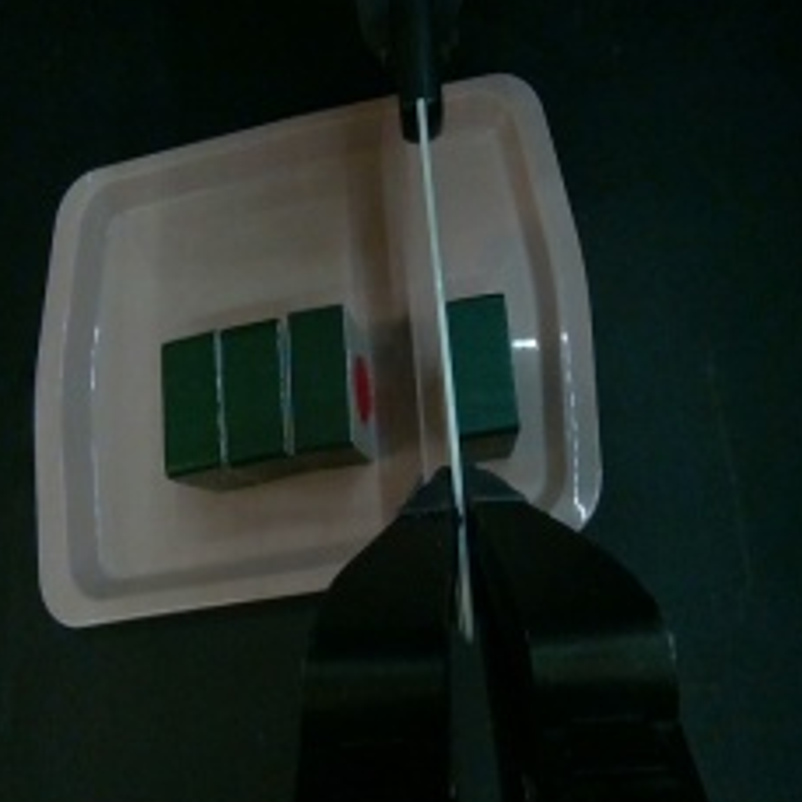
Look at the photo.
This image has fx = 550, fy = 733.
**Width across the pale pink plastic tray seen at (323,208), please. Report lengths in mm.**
about 138 mm

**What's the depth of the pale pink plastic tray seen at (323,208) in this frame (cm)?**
about 21.4 cm

